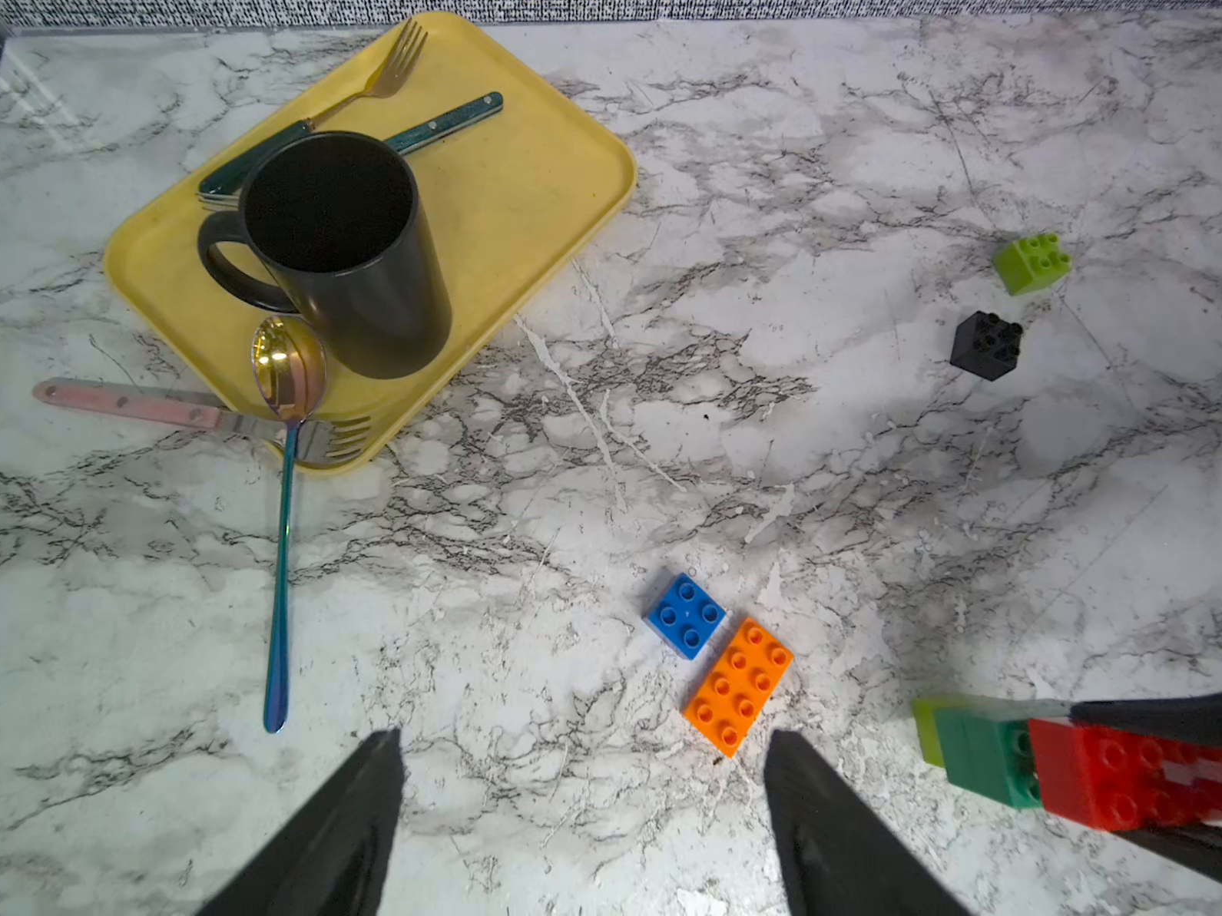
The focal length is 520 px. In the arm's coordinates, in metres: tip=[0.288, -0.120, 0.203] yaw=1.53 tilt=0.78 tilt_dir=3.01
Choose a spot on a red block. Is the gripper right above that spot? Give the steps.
Red block: pixel (1068, 760)
Going straight down, the gripper lands at: (545, 680)
Error right in the image ≈ 0.192 m
Error up in the image ≈ -0.021 m
Image right, in the arm's axes = (cos(yaw), sin(yaw)) = (cos(1.53), sin(1.53)) = (0.041, 0.999)
Image up, in the arm's axes = (-sin(yaw), cos(yaw)) = (-0.999, 0.041)
Move = error right × image right + error up × image up = 0.192 × (0.041, 0.999) + (-0.021) × (-0.999, 0.041) = (0.029, 0.191) m
Goal = tip + move = (0.288, -0.120) + (0.029, 0.191) = (0.317, 0.071) m
Length of the move = √(0.029² + 0.191²) = 0.193 m
Lined up (within 0.02 m)? 0.193 ≥ 0.02, so no
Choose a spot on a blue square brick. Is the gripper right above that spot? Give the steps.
Blue square brick: pixel (686, 616)
Going straight down, the gripper lands at: (545, 680)
Error right in the image ≈ 0.074 m
Error up in the image ≈ 0.031 m
Image right, in the arm's axes = (cos(yaw), sin(yaw)) = (cos(1.53), sin(1.53)) = (0.041, 0.999)
Image up, in the arm's axes = (-sin(yaw), cos(yaw)) = (-0.999, 0.041)
Move = error right × image right + error up × image up = 0.074 × (0.041, 0.999) + 0.031 × (-0.999, 0.041) = (-0.028, 0.075) m
Goal = tip + move = (0.288, -0.120) + (-0.028, 0.075) = (0.260, -0.045) m
Length of the move = √((-0.028)² + 0.075²) = 0.080 m
Lined up (within 0.02 m)? 0.080 ≥ 0.02, so no
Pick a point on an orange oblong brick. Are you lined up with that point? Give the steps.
Orange oblong brick: pixel (740, 686)
Going straight down, the gripper lands at: (545, 680)
Error right in the image ≈ 0.103 m
Error up in the image ≈ -0.003 m
Image right, in the arm's axes = (cos(yaw), sin(yaw)) = (cos(1.53), sin(1.53)) = (0.041, 0.999)
Image up, in the arm's axes = (-sin(yaw), cos(yaw)) = (-0.999, 0.041)
Move = error right × image right + error up × image up = 0.103 × (0.041, 0.999) + (-0.003) × (-0.999, 0.041) = (0.007, 0.103) m
Goal = tip + move = (0.288, -0.120) + (0.007, 0.103) = (0.295, -0.017) m
Length of the move = √(0.007² + 0.103²) = 0.103 m
Lined up (within 0.02 m)? 0.103 ≥ 0.02, so no
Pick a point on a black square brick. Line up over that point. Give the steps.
Black square brick: pixel (987, 345)
Going straight down, the gripper lands at: (545, 680)
Error right in the image ≈ 0.279 m
Error up in the image ≈ 0.188 m
Image right, in the arm's axes = (cos(yaw), sin(yaw)) = (cos(1.53), sin(1.53)) = (0.041, 0.999)
Image up, in the arm's axes = (-sin(yaw), cos(yaw)) = (-0.999, 0.041)
Move = error right × image right + error up × image up = 0.279 × (0.041, 0.999) + 0.188 × (-0.999, 0.041) = (-0.176, 0.286) m
Goal = tip + move = (0.288, -0.120) + (-0.176, 0.286) = (0.112, 0.166) m
Length of the move = √((-0.176)² + 0.286²) = 0.336 m
Lined up before the move (within 0.02 m)? 0.336 ≥ 0.02, so no
